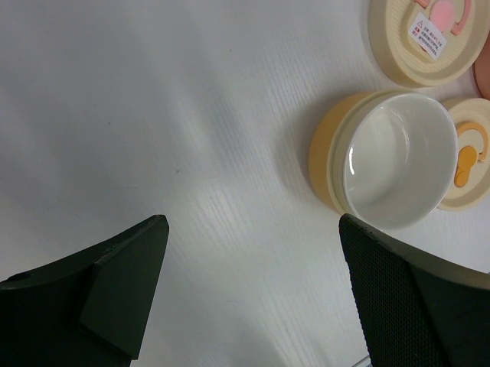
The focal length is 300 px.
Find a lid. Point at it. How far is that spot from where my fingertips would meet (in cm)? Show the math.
Where the fingertips would meet: pixel (250, 222), depth ≈ 14.9 cm
Lid: pixel (470, 114), depth ≈ 28.7 cm
Ahead = object depth - fingertip depth = 28.7 - 14.9 = 13.8 cm
Right of the fingertips ≈ 21.4 cm
Down from the fingertips ≈ -8.7 cm
Straight-line distance = sqrt(ahead^2 + right^2 + down^2) = sqrt(13.8^2 + 21.4^2 + (-8.7)^2) = 26.9 cm
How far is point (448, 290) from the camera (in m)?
0.065
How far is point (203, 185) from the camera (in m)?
0.242
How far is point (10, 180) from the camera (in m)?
0.201
